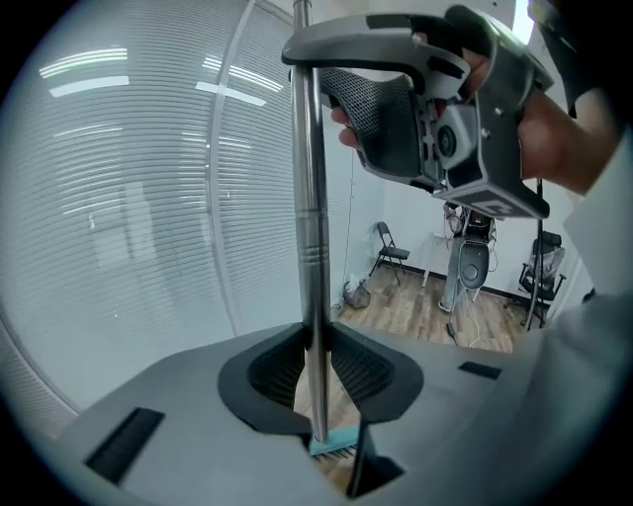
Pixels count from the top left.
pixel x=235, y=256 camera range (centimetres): 59
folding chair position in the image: x=388, y=253
